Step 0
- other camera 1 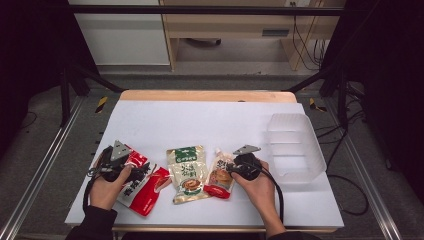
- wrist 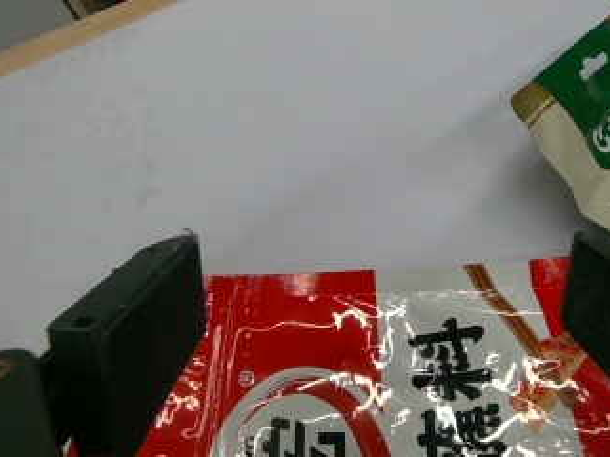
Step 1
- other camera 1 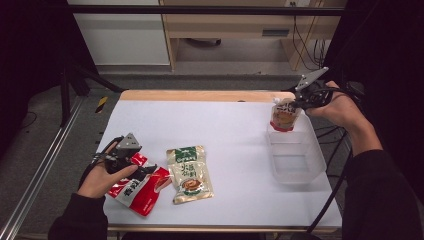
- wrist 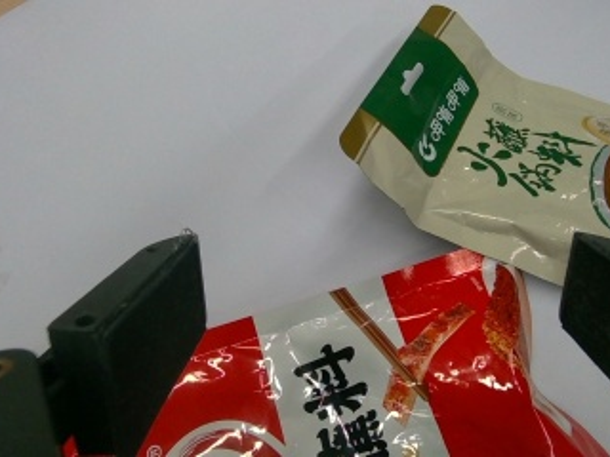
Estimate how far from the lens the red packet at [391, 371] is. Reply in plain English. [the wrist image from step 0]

Maybe 0.14 metres.

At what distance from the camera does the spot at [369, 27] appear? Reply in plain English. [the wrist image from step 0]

I'd say 0.27 metres.

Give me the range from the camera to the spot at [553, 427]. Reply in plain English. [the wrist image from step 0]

Its depth is about 0.12 metres.

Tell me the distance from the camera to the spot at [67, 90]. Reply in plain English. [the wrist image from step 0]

About 0.30 metres.

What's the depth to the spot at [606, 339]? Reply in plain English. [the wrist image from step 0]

The depth is 0.08 metres.

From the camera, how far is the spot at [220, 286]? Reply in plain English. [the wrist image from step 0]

Looks like 0.17 metres.

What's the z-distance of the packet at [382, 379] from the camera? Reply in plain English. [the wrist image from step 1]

Roughly 0.16 metres.

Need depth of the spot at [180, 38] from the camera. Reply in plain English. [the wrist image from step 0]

About 0.30 metres from the camera.

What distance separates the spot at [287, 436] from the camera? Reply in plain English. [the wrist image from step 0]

Around 0.14 metres.

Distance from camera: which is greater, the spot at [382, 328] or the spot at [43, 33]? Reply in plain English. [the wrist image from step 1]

The spot at [43, 33] is further.

